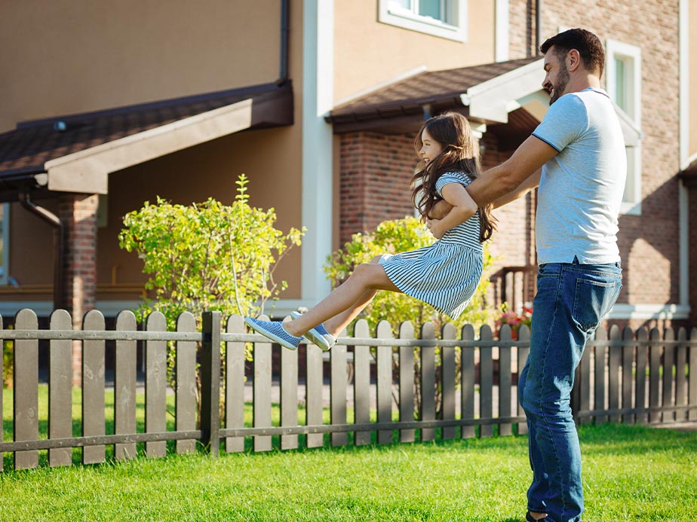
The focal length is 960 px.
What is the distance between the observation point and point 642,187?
1709cm

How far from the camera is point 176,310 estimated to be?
296 inches

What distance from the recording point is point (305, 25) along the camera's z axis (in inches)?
499

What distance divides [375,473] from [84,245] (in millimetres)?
6735

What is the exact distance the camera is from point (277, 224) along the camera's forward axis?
13.0 meters

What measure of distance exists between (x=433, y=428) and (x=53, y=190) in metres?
5.66

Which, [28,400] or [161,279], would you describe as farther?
[161,279]

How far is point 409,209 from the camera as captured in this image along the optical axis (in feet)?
43.7

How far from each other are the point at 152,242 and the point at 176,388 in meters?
1.32

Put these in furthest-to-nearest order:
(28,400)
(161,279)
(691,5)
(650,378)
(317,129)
(691,5) > (317,129) > (650,378) > (161,279) > (28,400)

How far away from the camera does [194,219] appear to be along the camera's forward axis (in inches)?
288

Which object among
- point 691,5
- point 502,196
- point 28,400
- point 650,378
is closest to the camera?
point 502,196

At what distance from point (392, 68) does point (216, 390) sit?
7881 mm

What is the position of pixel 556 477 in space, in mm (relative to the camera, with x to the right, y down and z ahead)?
(868, 904, 4016)

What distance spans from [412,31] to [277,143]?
2.62 m

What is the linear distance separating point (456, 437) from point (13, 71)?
12.2m

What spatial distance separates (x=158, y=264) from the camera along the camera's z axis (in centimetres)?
746

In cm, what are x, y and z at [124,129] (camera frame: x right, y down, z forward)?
(-293, -173, 1260)

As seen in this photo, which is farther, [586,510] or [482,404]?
[482,404]

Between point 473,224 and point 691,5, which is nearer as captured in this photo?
point 473,224

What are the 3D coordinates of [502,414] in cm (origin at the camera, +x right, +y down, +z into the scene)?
(130, 130, 812)

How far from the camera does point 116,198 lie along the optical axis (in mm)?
15273

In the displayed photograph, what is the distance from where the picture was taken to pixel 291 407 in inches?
277
